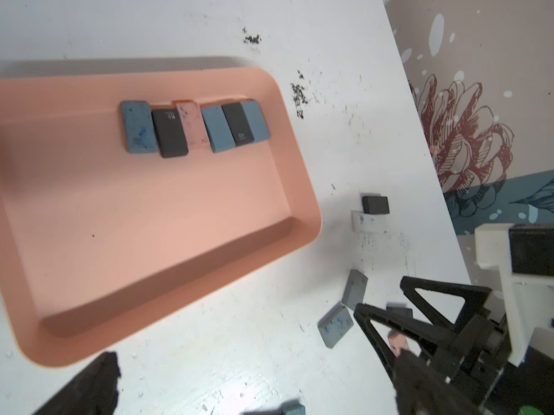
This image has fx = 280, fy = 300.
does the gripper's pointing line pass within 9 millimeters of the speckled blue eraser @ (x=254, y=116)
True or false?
false

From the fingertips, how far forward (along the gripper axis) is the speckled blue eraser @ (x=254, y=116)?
10.8 inches along the approach axis.

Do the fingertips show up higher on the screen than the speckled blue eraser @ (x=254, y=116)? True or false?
False.

